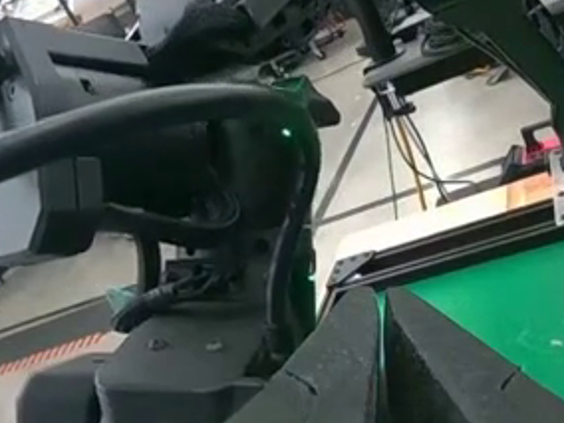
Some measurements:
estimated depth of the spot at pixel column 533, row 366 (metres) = 0.552
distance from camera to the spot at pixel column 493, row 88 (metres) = 3.656
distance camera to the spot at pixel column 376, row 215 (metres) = 3.118
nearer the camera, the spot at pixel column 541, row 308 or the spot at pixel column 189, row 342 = spot at pixel column 189, row 342
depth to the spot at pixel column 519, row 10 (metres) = 0.463
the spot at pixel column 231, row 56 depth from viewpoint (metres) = 0.241
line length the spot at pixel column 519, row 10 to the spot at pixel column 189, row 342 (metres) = 0.375
